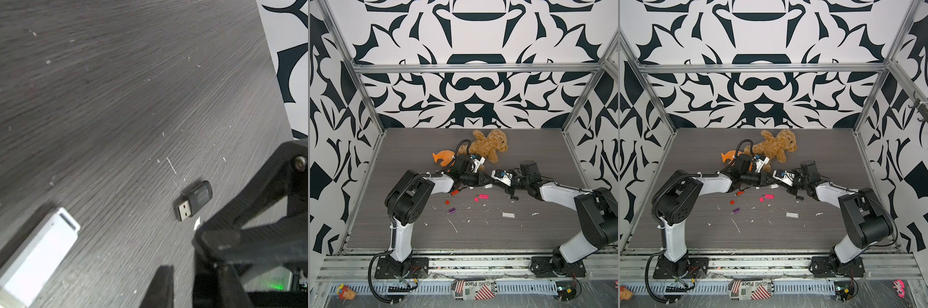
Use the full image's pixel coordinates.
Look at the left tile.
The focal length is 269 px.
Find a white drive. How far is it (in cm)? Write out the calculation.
Pixel: (31, 273)
Endpoints: (2, 265), (37, 294)
Apparent span = sqrt((37 - 2)^2 + (294 - 265)^2) = 45 px
True span ≈ 1.9 cm
Distance = focal length * true span / apparent span = 269 * 1.9 / 45 = 11.4 cm
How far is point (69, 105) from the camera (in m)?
0.151
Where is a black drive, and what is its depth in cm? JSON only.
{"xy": [193, 200], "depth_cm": 22.9}
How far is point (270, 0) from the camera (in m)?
0.547
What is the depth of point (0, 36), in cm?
12.6
